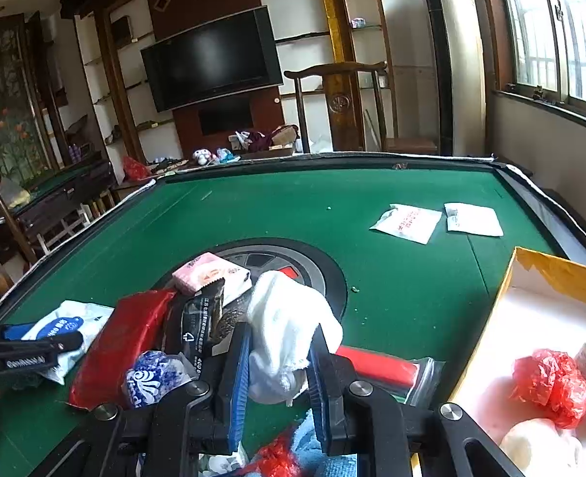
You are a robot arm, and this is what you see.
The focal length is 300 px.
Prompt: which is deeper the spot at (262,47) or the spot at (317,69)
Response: spot at (262,47)

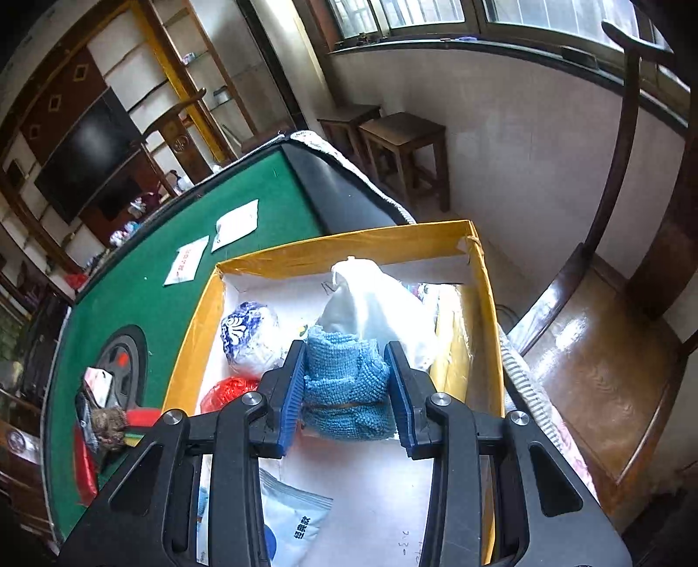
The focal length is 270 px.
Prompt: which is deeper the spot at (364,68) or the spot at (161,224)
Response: spot at (364,68)

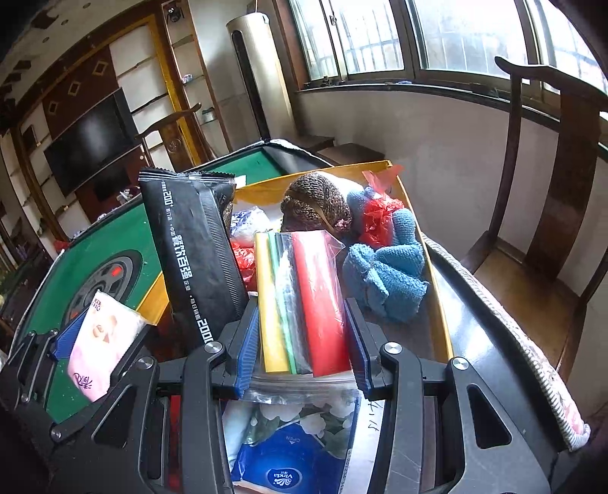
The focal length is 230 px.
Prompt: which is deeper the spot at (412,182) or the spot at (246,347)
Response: spot at (412,182)

